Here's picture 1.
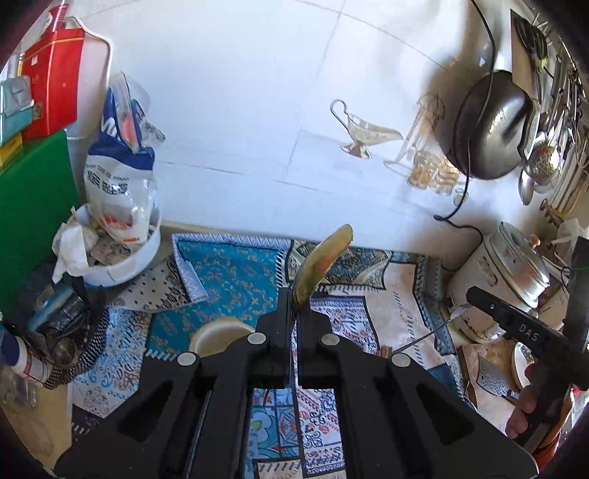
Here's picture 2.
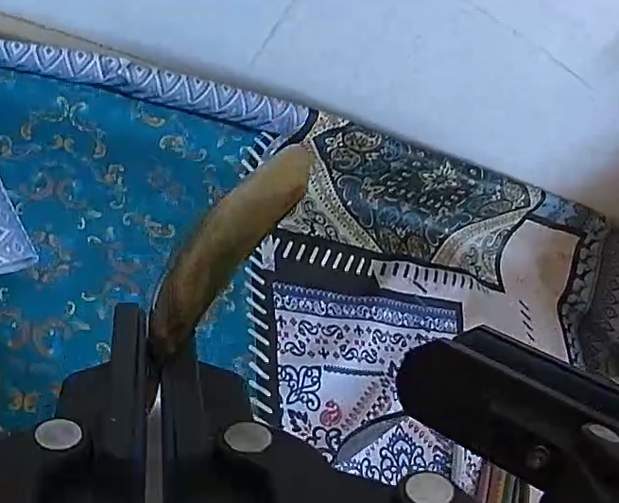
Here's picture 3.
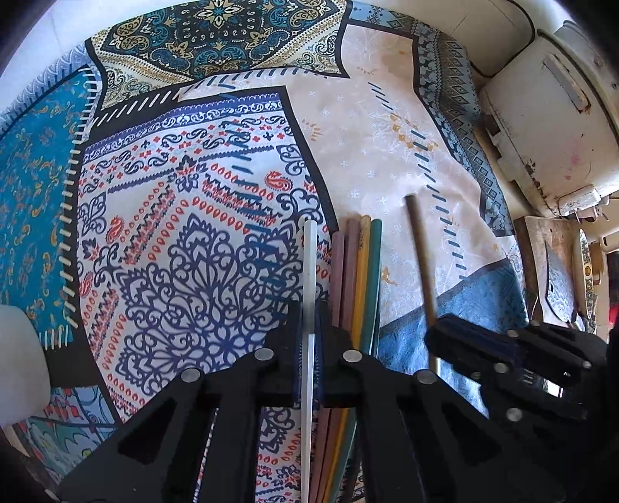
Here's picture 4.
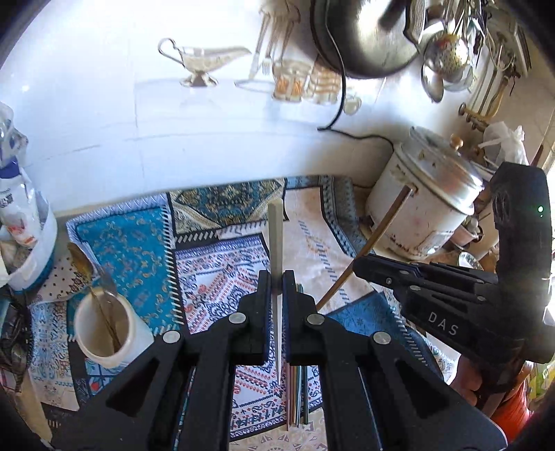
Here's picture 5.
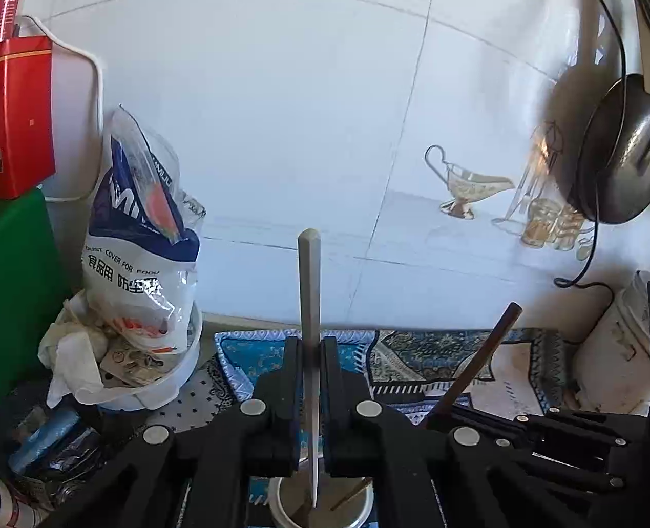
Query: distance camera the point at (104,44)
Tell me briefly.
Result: It's roughly 215 mm from the lens.
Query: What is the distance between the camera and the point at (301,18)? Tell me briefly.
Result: Around 232 mm.
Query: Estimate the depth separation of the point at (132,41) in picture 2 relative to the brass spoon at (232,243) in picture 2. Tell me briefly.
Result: My estimate is 208 mm.
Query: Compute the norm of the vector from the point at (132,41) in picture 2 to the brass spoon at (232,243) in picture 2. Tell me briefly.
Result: Roughly 256 mm.
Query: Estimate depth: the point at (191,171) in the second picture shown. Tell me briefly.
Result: I'd estimate 359 mm.
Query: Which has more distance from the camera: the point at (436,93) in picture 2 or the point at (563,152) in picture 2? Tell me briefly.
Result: The point at (563,152) in picture 2 is more distant.
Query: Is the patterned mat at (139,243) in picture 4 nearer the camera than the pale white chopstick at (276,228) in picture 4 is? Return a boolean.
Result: false
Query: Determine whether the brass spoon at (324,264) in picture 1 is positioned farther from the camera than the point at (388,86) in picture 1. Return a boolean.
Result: false
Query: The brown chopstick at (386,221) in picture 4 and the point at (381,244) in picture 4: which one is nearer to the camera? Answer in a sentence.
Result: The nearer one is the brown chopstick at (386,221) in picture 4.
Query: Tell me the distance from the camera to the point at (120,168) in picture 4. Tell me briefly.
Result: 286 mm.
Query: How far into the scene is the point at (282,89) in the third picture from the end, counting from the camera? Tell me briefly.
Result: Roughly 157 mm from the viewpoint.
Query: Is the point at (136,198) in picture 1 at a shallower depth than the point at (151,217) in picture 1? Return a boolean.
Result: true
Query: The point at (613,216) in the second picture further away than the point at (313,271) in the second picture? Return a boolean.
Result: true
